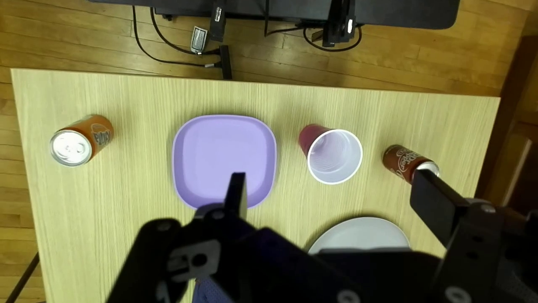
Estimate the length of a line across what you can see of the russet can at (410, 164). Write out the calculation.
True size ≈ 5.5 cm
Opposite edges: (404, 179), (417, 152)
Apparent size = √((417 − 404)² + (179 − 152)²) = 30 px
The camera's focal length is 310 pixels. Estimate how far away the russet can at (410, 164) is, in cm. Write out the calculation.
Distance = focal length × true size / apparent size = 310 × 5.5 / 30 = 56.8 cm
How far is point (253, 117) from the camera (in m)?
0.54
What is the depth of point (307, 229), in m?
0.66
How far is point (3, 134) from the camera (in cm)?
116.0
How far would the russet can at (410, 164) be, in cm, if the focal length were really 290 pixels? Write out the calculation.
Distance = focal length × true size / apparent size = 290 × 5.5 / 30 = 53.2 cm
